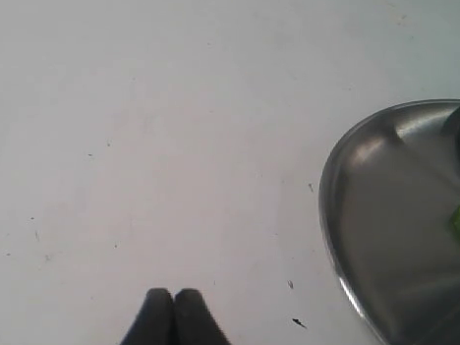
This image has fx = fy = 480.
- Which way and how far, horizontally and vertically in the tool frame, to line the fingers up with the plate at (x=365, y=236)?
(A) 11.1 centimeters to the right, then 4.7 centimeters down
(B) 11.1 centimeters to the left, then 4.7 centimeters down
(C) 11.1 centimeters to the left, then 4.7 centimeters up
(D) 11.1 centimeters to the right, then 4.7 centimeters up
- A
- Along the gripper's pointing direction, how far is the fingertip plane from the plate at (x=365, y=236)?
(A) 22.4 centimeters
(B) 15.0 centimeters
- B
